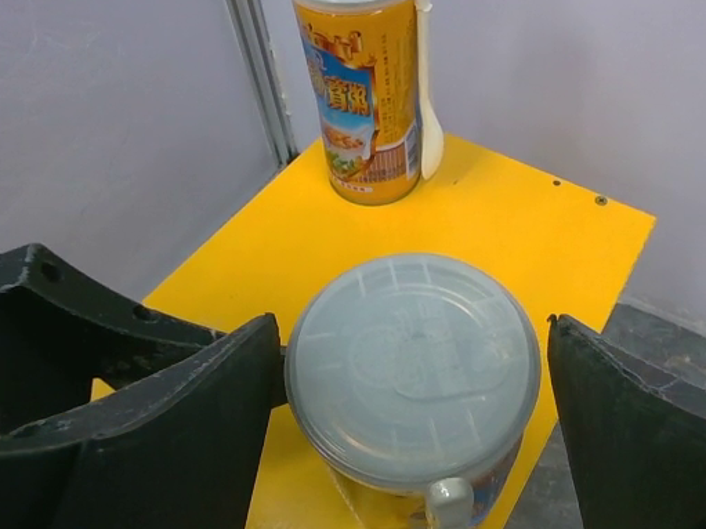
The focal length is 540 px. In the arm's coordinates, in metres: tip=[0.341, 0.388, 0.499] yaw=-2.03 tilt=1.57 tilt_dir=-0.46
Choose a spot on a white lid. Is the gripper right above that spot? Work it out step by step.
White lid: pixel (413, 362)
Spot straight below the gripper: (411, 331)
Error right in the image ~ 0.001 m
Error up in the image ~ -0.017 m
Image right, in the arm's axes = (cos(yaw), sin(yaw)) = (cos(-2.03), sin(-2.03)) = (-0.443, -0.896)
Image up, in the arm's axes = (-sin(yaw), cos(yaw)) = (0.896, -0.443)
Move = error right * image right + error up * image up = 0.001 * (-0.443, -0.896) + (-0.017) * (0.896, -0.443) = (-0.016, 0.007) m
New position = tip + move = (0.341, 0.388) + (-0.016, 0.007) = (0.325, 0.395) m
Length of the move = sqrt((-0.016)**2 + 0.007**2) = 0.017 m
Lined up (within 0.02 m)? 0.017 < 0.02, so yes
